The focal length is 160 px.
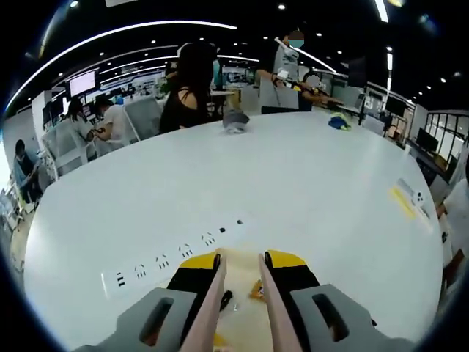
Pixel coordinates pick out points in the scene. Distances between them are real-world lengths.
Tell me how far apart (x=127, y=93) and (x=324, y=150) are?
5.821 meters

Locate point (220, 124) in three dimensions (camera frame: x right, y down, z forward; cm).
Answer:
(-9.0, -28.0, 73.6)

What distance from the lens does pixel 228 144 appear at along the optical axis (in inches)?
21.00

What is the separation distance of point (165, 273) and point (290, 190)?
29.4 cm

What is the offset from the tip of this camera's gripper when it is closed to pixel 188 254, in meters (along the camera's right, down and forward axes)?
(-0.074, 0.062, 0.084)

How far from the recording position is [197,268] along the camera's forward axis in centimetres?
8.0

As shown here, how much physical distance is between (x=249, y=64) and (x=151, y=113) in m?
4.761

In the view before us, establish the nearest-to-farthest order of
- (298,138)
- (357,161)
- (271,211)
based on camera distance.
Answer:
(271,211) → (357,161) → (298,138)

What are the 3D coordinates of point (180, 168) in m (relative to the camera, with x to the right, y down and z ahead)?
(-0.159, -0.031, 0.398)

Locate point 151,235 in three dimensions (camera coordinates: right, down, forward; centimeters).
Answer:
(-15.1, 9.5, 22.9)

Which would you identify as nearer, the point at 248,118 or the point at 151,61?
the point at 248,118

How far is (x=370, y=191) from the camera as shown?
0.333 m

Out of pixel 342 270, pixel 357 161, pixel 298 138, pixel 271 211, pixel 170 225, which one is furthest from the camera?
pixel 298 138

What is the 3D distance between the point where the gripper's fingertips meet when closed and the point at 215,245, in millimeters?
117

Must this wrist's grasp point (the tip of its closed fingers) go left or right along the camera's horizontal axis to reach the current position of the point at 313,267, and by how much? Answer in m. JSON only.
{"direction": "right", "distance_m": 0.117}

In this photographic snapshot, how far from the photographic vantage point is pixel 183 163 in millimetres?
423

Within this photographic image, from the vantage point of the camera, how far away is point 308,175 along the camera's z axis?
0.388m

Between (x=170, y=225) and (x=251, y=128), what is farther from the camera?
(x=251, y=128)

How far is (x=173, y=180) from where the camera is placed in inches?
14.07

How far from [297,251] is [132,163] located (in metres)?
0.516

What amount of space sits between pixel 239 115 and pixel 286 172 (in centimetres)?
34.4

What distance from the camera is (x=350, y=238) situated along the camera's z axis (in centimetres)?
22.3

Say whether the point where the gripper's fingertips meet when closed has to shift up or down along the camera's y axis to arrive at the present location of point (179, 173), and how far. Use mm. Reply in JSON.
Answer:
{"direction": "up", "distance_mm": 67}

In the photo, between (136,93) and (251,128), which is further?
(136,93)

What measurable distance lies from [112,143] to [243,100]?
3.528 metres

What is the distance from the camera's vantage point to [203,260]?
0.290 feet

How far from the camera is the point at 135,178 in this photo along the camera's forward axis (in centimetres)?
36.3
